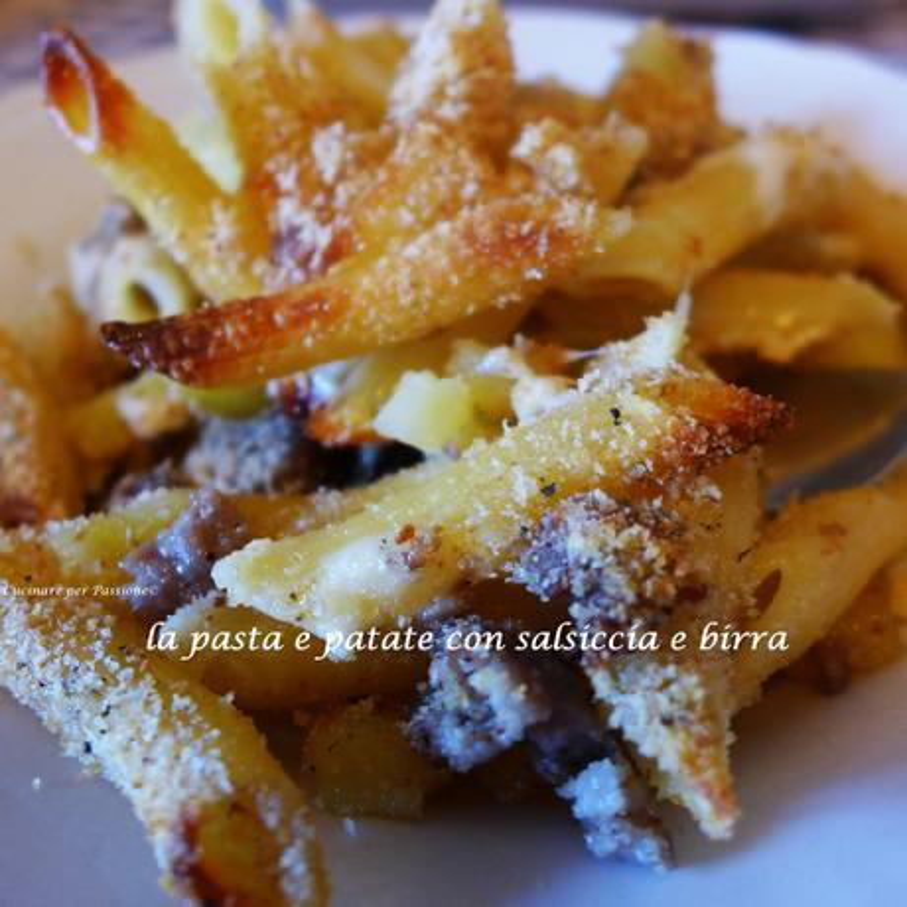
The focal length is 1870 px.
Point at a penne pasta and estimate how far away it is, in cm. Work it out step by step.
Position in the image: (489, 501)
Opposite edges: (233, 600), (773, 403)
Apparent size = √((773 - 233)² + (600 - 403)²) = 575 px
Physical size ≈ 4.9 cm
Depth = focal length × physical size / apparent size = 1870 × 4.9 / 575 = 15.9 cm
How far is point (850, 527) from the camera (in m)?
0.175
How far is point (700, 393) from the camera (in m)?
0.160
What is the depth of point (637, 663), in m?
0.153
